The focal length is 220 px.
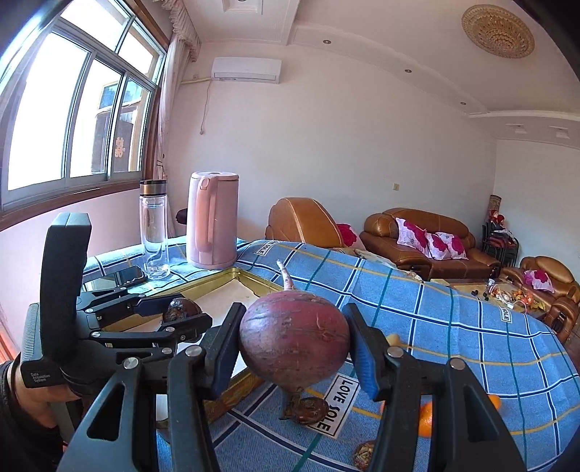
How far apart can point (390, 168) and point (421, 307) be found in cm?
272.5

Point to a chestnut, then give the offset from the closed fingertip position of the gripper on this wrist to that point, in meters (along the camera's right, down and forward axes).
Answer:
(308, 410), offset (0.015, 0.121, 0.048)

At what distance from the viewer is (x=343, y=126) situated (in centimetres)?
236.6

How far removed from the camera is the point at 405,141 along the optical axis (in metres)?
2.502

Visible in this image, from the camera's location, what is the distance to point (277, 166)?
7.974ft

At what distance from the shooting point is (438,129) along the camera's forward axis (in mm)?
2476

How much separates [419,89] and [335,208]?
7.636 feet

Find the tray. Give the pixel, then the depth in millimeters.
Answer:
(232,276), 426 millimeters

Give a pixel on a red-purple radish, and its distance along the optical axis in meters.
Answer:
(294, 338), 0.079 meters

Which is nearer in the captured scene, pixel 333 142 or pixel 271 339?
pixel 271 339

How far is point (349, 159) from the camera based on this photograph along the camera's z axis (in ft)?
8.227

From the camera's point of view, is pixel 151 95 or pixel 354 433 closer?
pixel 354 433

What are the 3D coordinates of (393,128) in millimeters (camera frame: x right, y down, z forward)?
(1342, -1613, 2429)

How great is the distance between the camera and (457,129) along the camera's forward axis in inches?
98.13

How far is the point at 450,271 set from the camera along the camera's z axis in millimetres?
2030

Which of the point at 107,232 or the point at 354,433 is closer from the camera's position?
the point at 354,433

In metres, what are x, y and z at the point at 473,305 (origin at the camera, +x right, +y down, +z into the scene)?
(0.382, 0.117, 0.346)

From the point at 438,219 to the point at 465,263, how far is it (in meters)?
0.770

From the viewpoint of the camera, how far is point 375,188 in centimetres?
266.1

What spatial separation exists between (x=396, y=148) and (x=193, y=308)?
3.097 metres
